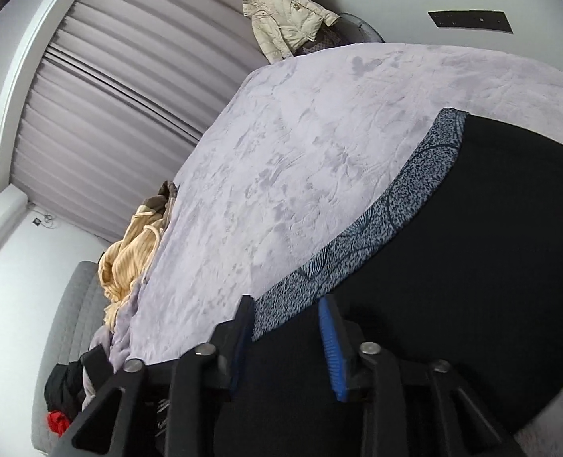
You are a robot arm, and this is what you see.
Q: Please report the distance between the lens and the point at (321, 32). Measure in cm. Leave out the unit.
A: 116.4
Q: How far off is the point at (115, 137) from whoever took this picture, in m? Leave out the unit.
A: 1.493
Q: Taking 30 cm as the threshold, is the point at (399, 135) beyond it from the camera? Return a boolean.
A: False
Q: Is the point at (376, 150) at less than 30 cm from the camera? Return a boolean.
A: True
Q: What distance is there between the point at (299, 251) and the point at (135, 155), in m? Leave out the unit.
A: 1.941
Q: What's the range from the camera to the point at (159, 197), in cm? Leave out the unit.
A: 110.2
